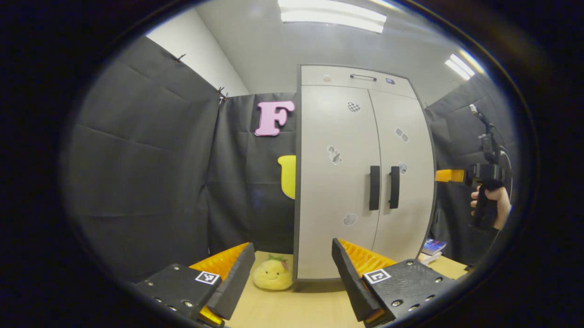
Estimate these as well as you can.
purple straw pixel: Not in this picture.
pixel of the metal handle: column 363, row 77
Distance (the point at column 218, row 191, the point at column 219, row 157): 28.1 cm.
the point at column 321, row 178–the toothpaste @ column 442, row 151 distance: Not in view.
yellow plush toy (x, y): column 273, row 274
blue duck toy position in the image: Not visible.
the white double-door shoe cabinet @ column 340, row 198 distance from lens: 43.7 cm.
